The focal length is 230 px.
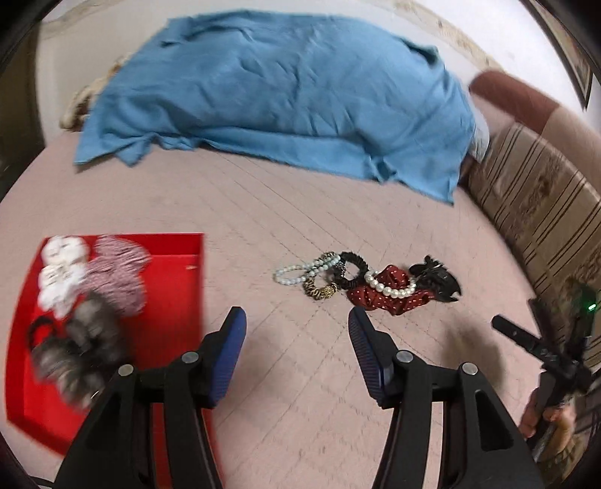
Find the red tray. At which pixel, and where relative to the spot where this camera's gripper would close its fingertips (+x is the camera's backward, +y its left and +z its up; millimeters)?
[177, 293], offset (-75, 121, -7)

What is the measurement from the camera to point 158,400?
0.198 ft

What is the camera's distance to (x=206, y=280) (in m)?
0.228

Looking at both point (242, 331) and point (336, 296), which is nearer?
point (242, 331)

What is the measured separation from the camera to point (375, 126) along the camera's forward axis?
1.378ft

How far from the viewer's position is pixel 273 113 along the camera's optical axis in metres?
0.389

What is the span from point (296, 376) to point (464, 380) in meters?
0.157

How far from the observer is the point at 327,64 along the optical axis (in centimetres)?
34.3

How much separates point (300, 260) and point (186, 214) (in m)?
0.164

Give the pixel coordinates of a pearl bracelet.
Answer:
[389, 291]

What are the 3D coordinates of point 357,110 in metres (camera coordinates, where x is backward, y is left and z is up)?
(-0.398, -0.121, 0.290)

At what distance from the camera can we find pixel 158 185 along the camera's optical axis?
1.006ft

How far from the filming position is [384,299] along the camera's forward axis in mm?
236

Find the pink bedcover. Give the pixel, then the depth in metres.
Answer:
(240, 210), 0.307 metres

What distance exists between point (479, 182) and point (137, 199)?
2.864 ft

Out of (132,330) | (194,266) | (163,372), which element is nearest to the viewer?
(163,372)

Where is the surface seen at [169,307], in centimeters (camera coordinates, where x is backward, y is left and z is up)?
(-19.4, 12.4, -5.3)

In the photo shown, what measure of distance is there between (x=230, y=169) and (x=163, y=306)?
0.263 m

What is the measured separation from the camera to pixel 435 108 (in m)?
0.405

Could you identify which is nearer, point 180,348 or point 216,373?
point 216,373
